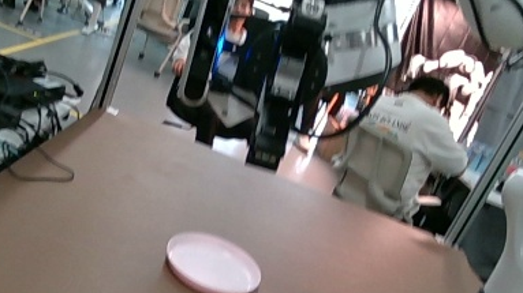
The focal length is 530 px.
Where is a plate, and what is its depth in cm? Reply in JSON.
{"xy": [206, 262], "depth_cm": 97.9}
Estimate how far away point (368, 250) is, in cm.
138.4
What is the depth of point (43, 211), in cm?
95.0
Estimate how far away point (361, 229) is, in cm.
150.4
